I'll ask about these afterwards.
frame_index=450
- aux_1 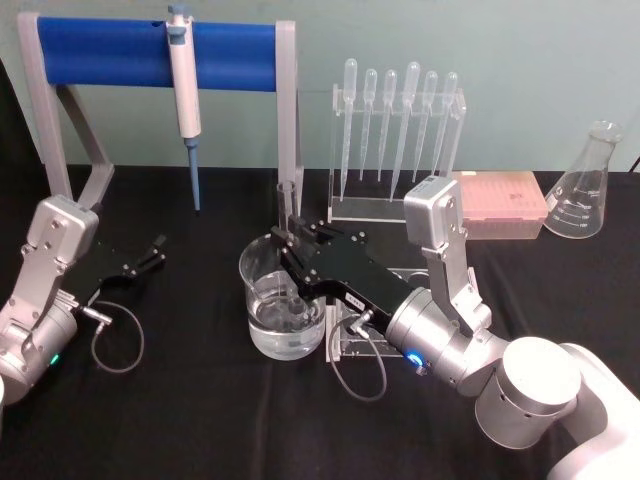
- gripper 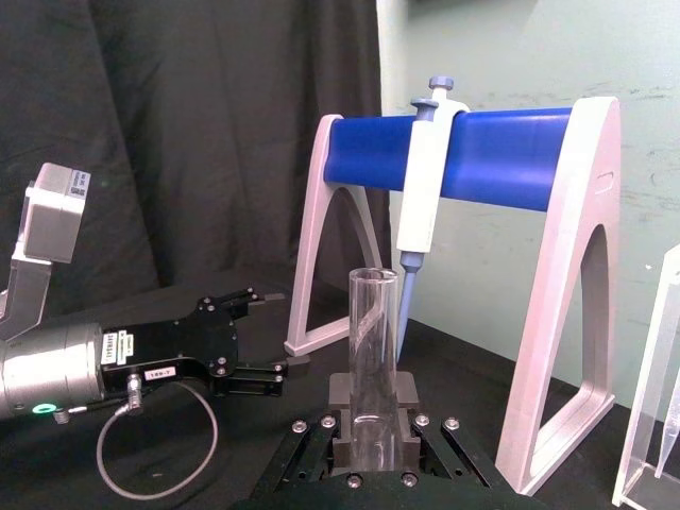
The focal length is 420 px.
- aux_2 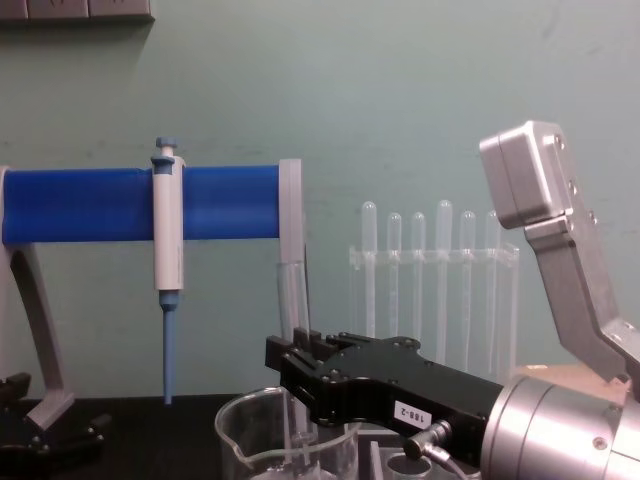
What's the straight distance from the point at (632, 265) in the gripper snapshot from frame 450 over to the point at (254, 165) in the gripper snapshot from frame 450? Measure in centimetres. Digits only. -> 64.6
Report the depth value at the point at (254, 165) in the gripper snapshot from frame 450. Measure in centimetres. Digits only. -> 78.7
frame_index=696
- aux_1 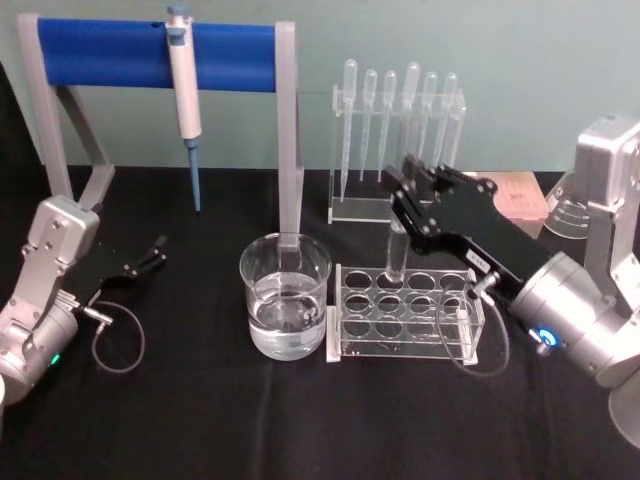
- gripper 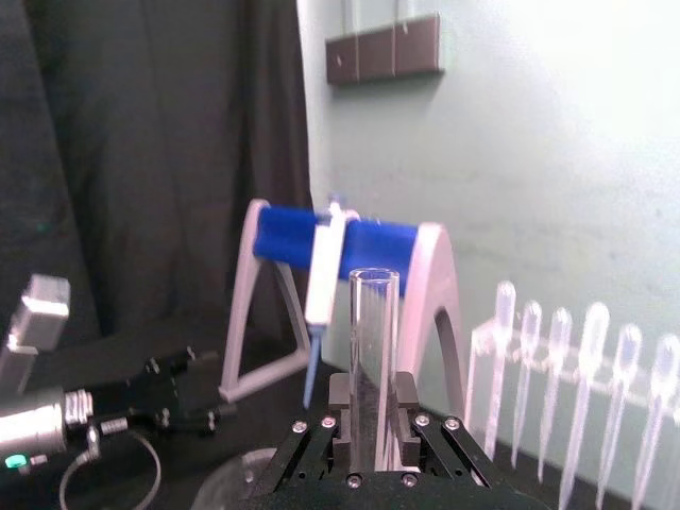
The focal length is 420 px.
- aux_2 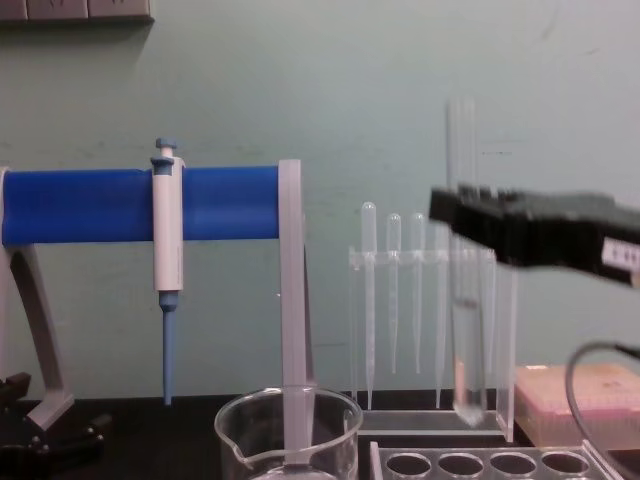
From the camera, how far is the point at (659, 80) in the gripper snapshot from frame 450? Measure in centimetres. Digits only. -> 53.5
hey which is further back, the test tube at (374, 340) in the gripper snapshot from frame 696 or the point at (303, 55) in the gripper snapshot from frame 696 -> point at (303, 55) in the gripper snapshot from frame 696
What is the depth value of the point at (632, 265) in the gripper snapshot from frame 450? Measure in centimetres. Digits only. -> 61.8
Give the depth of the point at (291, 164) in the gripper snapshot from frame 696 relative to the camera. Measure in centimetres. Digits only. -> 95.6
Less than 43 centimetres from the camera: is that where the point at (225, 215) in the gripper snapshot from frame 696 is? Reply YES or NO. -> NO
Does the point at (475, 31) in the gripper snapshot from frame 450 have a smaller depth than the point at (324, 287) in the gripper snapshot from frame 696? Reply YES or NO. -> NO
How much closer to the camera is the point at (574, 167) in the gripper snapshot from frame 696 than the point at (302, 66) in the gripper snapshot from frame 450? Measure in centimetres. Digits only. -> 13.6
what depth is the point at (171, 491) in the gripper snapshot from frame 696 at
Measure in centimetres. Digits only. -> 44.0
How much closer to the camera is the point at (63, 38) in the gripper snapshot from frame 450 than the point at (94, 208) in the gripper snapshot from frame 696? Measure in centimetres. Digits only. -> 17.5
